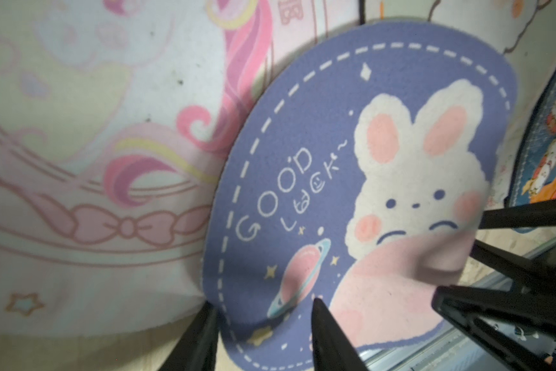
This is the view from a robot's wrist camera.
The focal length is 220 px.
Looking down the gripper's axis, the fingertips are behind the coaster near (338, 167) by 2.1 cm.
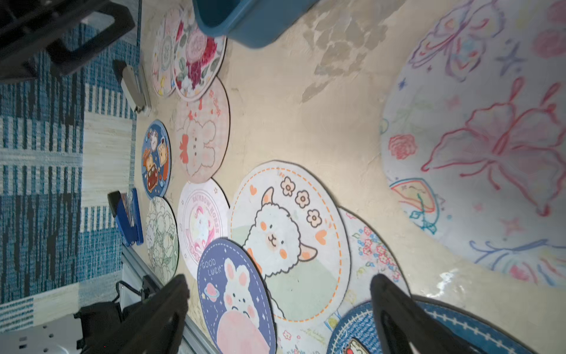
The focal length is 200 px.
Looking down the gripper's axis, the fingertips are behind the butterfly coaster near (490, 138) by 6.6 cm.
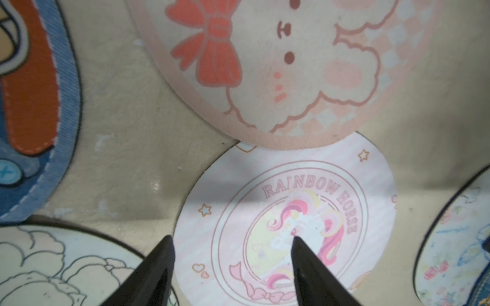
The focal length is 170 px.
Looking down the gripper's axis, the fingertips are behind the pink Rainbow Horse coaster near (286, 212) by 2.9 cm.
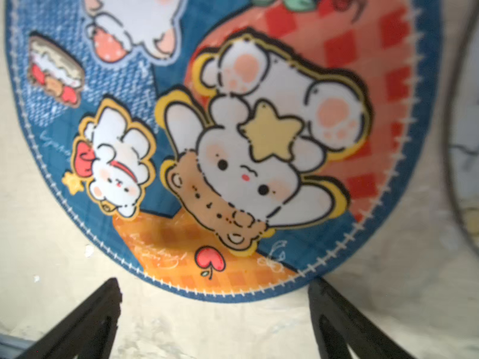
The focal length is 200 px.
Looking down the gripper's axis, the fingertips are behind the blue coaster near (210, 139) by 1.9 cm.
